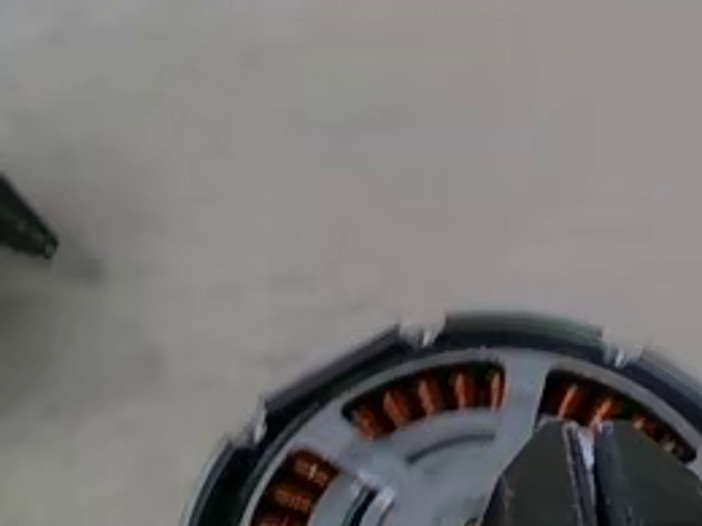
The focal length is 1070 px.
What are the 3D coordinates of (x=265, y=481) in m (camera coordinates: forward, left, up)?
(0.159, 0.012, -0.032)

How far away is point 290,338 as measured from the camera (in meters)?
0.219

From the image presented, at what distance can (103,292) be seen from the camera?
228 mm

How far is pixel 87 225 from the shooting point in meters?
0.242

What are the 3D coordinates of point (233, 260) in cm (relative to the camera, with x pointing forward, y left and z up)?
(23.4, 2.5, 0.1)

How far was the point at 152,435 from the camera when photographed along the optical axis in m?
0.205

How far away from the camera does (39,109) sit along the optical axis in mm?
271

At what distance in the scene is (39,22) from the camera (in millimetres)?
297

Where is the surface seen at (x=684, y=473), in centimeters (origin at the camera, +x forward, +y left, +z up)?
(8.4, -2.7, -1.7)

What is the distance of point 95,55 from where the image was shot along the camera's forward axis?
11.27 inches

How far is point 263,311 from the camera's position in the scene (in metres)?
0.224

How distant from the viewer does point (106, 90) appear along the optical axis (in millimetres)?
275
